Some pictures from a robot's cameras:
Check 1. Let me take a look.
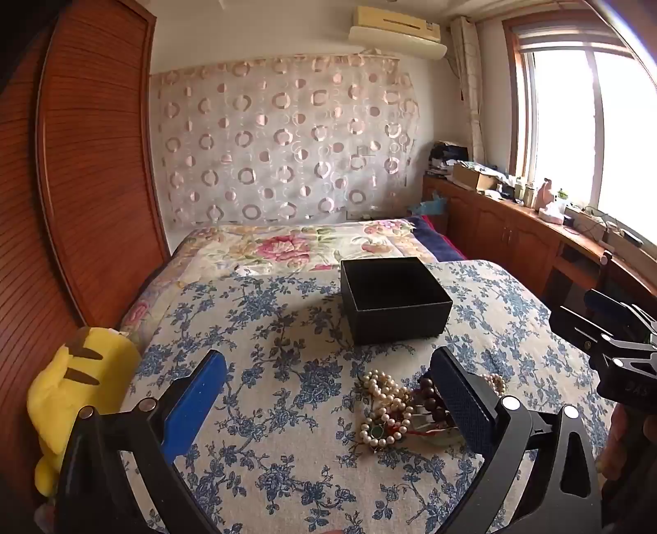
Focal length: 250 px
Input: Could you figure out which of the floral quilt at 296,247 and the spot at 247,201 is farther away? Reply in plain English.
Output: The spot at 247,201 is the more distant one.
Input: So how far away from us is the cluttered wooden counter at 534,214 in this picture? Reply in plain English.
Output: It's 1.13 metres away.
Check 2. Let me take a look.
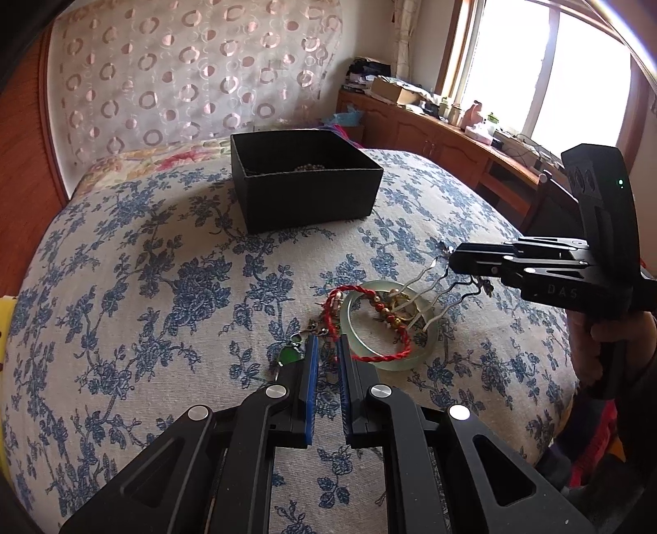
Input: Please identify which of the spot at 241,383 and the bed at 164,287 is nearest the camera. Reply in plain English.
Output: I'd say the spot at 241,383.
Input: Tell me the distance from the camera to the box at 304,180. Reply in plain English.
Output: Looks like 0.19 metres.
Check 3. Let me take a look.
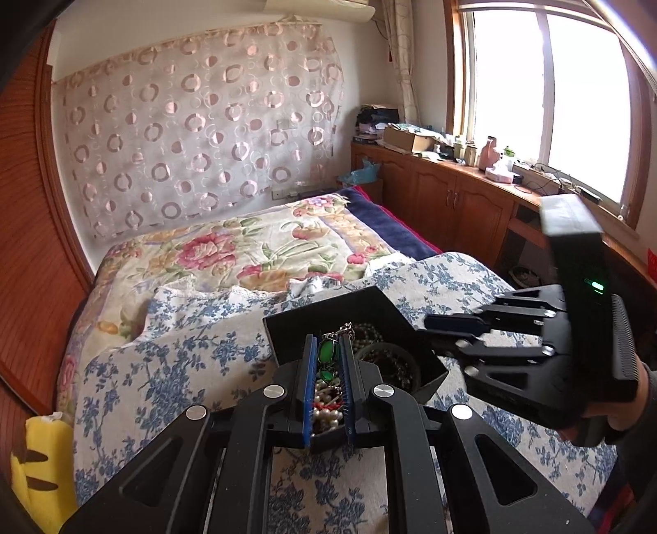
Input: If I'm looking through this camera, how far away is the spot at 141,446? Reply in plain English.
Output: I'd say 0.16 metres.
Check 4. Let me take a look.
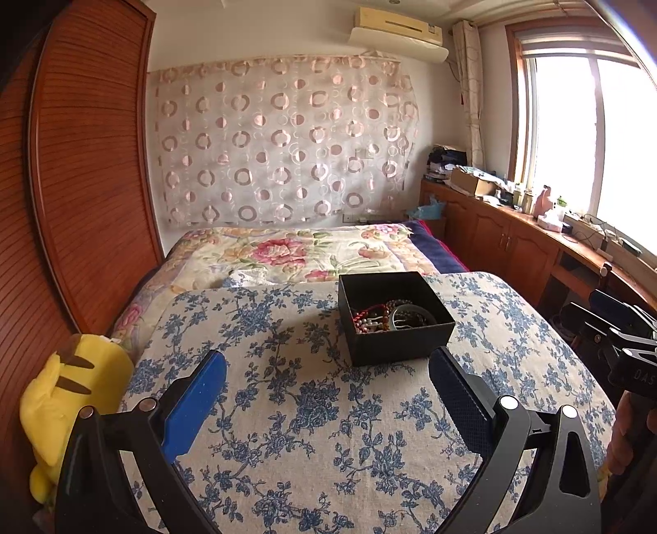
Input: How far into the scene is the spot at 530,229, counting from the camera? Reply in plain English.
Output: The camera is 1.08 metres from the spot at 530,229.
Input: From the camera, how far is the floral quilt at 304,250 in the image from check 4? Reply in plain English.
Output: It's roughly 1.25 metres from the lens.
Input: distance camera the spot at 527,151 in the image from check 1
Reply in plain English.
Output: The depth is 1.35 metres.
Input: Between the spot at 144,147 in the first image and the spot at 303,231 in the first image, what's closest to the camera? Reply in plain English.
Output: The spot at 144,147 in the first image sits closer.
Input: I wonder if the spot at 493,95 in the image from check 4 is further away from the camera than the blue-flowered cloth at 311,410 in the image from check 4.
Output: yes
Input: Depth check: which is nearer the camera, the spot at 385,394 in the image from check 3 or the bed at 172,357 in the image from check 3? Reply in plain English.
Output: The spot at 385,394 in the image from check 3.
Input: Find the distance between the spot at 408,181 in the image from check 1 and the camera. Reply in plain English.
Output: About 2.14 metres from the camera.
